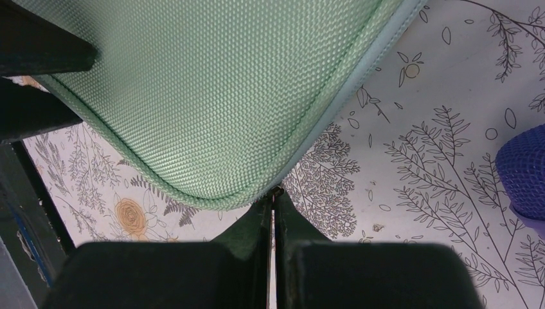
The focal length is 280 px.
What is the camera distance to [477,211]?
6.47 inches

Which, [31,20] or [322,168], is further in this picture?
[322,168]

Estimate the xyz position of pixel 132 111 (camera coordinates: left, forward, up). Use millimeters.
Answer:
(60, 117, 19)

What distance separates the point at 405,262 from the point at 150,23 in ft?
0.38

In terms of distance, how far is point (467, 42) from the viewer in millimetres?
146

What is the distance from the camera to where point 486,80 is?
0.15 metres

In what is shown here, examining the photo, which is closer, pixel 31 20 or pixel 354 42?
pixel 354 42

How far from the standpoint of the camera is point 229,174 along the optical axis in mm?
109

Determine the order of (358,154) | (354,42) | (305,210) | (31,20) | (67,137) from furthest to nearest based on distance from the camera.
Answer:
(67,137), (305,210), (358,154), (31,20), (354,42)

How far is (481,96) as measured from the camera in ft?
0.49

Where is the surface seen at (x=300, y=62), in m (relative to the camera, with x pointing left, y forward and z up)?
(-0.008, 0.091, 0.031)

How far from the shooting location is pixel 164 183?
120 millimetres

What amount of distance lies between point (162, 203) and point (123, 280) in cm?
24.4

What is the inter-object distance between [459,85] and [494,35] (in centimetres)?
2.8

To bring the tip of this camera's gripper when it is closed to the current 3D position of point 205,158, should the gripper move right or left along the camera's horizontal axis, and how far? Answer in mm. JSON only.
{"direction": "left", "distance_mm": 26}

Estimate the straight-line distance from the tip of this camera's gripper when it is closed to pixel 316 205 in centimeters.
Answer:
6.3

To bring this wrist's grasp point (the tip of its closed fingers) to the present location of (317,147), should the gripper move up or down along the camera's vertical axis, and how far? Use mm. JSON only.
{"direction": "up", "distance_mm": 25}

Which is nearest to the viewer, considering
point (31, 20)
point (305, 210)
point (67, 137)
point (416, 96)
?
point (31, 20)

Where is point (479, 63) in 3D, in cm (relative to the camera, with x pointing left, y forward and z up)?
(-10.8, 14.6, 5.0)

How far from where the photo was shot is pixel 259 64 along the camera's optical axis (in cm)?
9.6

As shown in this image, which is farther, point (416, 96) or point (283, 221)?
point (416, 96)

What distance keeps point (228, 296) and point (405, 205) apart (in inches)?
6.65

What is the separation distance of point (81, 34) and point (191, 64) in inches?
2.27

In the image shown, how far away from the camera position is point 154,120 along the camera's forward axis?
114mm

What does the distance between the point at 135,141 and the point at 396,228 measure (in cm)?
16.4

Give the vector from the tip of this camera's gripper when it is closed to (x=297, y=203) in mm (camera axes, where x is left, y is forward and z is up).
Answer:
(-17, 57, -16)

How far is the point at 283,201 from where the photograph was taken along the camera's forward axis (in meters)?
0.12
